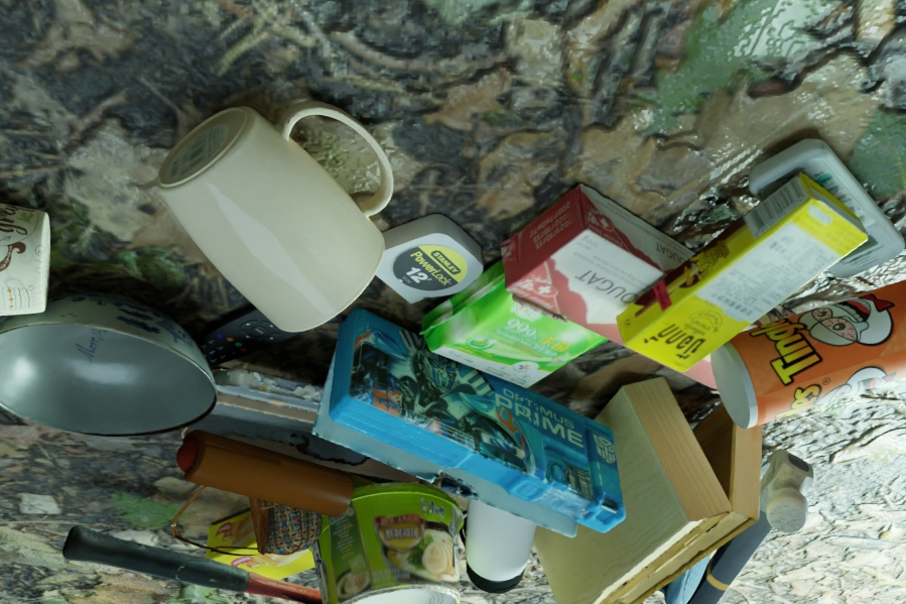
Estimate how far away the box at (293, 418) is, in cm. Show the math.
Endpoints: (193, 425), (415, 478)
True span ≈ 18.1 cm
Span in the image = √((415 - 193)² + (478 - 425)²) = 228 px
Focal length ≈ 920 px
Depth = focal length · true span / span in the image = 920 · 18.1 / 228 = 73.0 cm
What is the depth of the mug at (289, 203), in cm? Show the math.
Endpoints: (202, 121), (362, 293)
True span ≈ 12.7 cm
Span in the image = √((362 - 202)² + (293 - 121)²) = 235 px
Depth = focal length · true span / span in the image = 920 · 12.7 / 235 = 49.7 cm
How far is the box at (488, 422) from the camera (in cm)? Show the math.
Endpoints: (328, 371), (622, 491)
True span ≈ 23.5 cm
Span in the image = √((622 - 328)² + (491 - 371)²) = 318 px
Depth = focal length · true span / span in the image = 920 · 23.5 / 318 = 68.0 cm
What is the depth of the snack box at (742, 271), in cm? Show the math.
Endpoints: (636, 352), (840, 201)
True span ≈ 15.6 cm
Span in the image = √((840 - 636)² + (352 - 201)²) = 254 px
Depth = focal length · true span / span in the image = 920 · 15.6 / 254 = 56.5 cm
